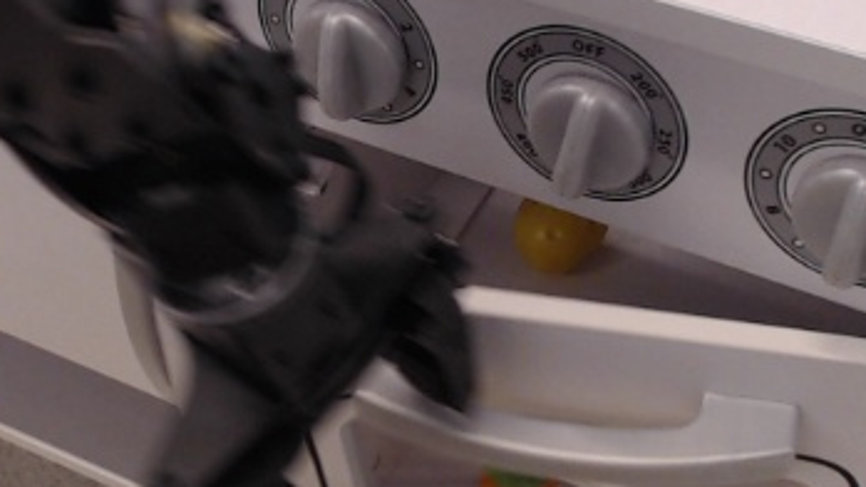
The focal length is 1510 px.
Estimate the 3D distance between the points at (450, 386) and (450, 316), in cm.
3.1
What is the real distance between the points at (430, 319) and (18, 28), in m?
0.173
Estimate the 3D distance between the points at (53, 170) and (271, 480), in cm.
11.2
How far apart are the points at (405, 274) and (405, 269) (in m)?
0.002
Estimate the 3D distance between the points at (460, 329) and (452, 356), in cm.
0.9
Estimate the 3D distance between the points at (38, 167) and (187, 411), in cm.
9.7
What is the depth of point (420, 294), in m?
0.394
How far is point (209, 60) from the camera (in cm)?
28.1
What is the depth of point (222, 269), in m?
0.332
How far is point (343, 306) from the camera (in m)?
0.368
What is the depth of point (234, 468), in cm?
37.6
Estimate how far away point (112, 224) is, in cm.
32.9
